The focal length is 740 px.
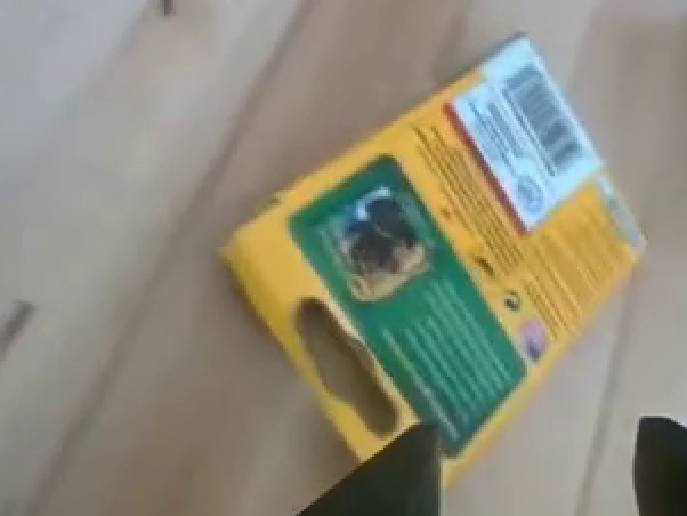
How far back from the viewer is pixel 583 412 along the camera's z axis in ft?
0.642

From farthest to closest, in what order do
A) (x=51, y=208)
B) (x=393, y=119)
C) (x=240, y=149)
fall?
(x=393, y=119) > (x=240, y=149) > (x=51, y=208)

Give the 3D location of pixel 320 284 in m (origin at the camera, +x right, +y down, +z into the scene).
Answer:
(-0.004, 0.005, 0.152)

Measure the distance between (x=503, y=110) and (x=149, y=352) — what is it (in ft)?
0.344

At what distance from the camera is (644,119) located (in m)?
0.242

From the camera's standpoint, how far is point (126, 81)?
158 mm

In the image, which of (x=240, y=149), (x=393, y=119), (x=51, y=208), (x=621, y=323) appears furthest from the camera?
(x=621, y=323)

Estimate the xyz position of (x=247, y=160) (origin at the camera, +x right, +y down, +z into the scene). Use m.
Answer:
(-0.019, -0.020, 0.166)

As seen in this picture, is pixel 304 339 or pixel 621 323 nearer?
pixel 304 339

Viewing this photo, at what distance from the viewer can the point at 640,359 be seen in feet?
0.699

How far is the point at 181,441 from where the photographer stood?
0.144 m

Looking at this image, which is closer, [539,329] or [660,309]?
[539,329]

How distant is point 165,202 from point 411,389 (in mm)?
62

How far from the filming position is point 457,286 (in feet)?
0.554

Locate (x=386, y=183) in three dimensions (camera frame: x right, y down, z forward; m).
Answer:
(0.010, -0.016, 0.166)

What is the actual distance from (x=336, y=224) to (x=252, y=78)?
1.55 inches

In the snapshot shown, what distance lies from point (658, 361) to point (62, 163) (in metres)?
0.171

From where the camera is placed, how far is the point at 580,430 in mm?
194

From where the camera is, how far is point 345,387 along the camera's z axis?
0.489ft

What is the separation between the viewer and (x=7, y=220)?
0.460 feet

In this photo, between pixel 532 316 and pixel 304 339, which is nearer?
pixel 304 339

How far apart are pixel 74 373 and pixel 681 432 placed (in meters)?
0.103

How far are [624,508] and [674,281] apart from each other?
0.079 m
